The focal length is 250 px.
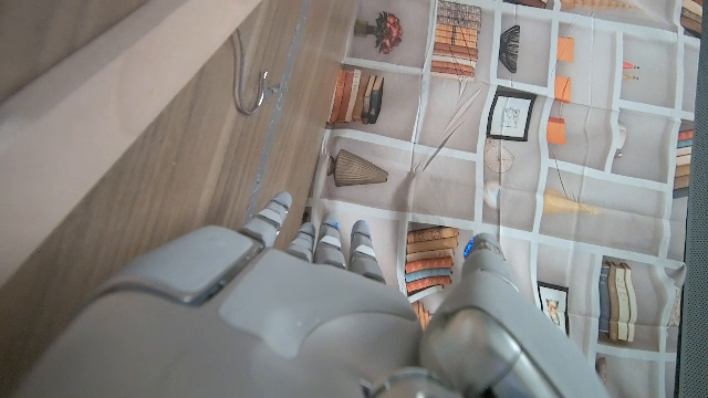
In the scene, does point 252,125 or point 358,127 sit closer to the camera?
point 252,125

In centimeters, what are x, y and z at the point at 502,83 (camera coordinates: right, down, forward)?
(33.5, -26.6, 57.2)

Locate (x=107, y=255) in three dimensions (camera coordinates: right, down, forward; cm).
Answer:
(-12.0, 2.1, 11.7)

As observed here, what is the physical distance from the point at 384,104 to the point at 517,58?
0.336 meters

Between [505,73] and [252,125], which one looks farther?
[505,73]

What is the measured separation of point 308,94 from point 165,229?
278 millimetres

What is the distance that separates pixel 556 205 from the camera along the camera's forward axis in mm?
547

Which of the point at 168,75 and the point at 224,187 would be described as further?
the point at 224,187

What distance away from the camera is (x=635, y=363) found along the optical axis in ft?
1.753

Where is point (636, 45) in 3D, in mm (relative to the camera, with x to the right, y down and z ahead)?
(669, -359, 592)

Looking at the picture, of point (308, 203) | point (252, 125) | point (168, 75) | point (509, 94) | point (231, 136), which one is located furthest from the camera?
point (509, 94)

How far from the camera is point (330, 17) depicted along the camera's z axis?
39.1cm

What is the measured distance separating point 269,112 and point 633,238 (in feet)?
2.606

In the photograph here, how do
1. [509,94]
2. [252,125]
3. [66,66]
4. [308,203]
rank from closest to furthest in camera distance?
[66,66]
[252,125]
[308,203]
[509,94]

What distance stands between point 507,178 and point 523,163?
5.5 centimetres

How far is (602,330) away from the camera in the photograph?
0.541m

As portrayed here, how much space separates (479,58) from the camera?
576 mm

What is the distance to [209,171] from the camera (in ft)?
0.587

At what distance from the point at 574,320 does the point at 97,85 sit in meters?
0.777

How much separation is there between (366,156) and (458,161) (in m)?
0.208

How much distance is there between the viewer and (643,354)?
0.535 meters

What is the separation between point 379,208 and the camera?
545mm

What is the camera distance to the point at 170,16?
0.352 ft
